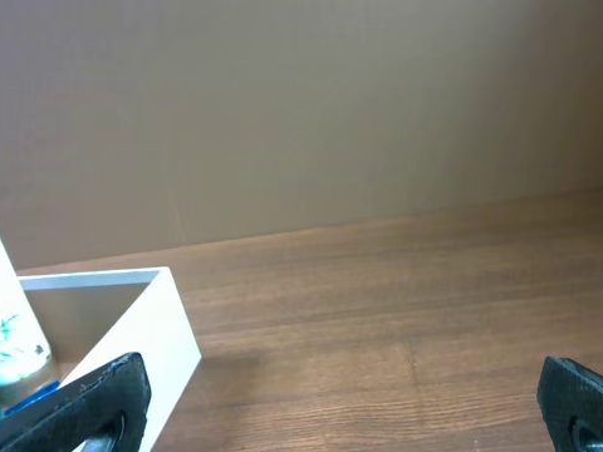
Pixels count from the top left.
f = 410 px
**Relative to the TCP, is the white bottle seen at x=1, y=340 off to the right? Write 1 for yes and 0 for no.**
0

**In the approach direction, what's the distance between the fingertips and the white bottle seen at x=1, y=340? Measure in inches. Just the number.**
7.5

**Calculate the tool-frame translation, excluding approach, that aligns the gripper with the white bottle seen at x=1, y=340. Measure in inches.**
left by 11.5, down by 6.1

